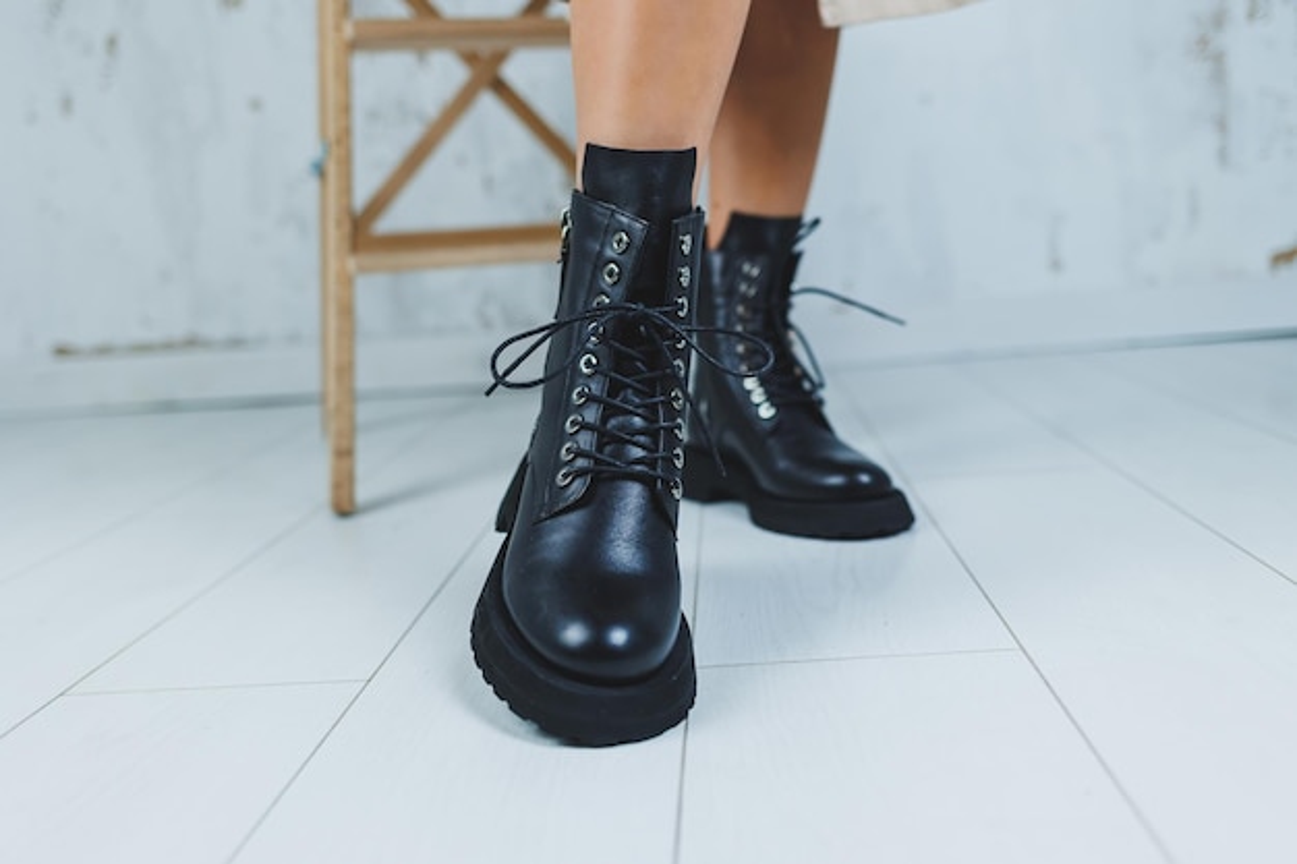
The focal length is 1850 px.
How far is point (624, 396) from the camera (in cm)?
99.3
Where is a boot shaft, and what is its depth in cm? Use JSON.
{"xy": [618, 355], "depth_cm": 99.5}
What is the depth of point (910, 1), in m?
1.245
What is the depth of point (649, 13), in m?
0.966
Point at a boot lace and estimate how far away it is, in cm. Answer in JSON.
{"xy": [628, 386], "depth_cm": 99.4}
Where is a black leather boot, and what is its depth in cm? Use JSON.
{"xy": [601, 483], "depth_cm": 98.0}
